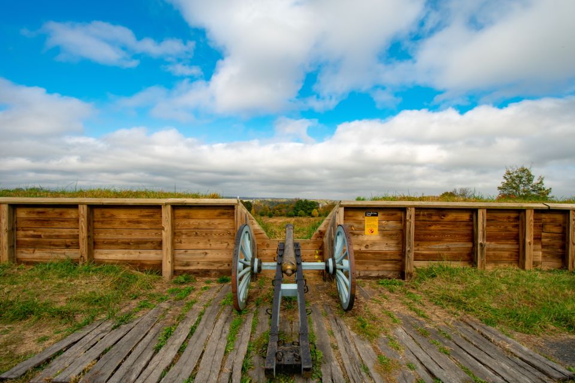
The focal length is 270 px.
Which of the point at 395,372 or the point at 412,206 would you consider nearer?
the point at 395,372

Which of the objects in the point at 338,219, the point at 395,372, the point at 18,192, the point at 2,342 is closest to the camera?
the point at 395,372

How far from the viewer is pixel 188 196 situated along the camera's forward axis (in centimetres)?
650

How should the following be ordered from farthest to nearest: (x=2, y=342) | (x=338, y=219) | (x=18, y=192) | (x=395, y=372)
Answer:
1. (x=18, y=192)
2. (x=338, y=219)
3. (x=2, y=342)
4. (x=395, y=372)

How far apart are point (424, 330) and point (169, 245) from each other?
4895 mm

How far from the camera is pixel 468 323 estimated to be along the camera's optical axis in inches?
155

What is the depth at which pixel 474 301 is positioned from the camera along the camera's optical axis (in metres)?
4.50

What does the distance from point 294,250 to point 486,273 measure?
435 centimetres

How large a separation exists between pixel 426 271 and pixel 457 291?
1027 millimetres

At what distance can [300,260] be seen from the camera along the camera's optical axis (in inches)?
173

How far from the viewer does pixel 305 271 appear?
6.33m

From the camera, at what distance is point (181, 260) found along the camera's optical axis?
19.8ft

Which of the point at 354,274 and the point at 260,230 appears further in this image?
the point at 260,230

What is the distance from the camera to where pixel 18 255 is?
6.09m

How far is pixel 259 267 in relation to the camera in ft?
15.4

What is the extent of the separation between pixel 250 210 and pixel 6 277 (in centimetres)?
544

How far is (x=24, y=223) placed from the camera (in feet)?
20.0

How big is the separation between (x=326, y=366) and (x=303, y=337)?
38 cm

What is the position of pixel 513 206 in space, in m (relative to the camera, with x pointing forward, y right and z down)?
(6.11, 5.03, 0.33)

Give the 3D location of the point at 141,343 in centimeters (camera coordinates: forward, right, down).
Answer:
(334, -179, 185)

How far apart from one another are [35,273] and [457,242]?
8.92m

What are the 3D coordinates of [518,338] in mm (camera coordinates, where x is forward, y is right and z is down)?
(3559, 3008, 1911)

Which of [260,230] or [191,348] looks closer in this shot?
[191,348]
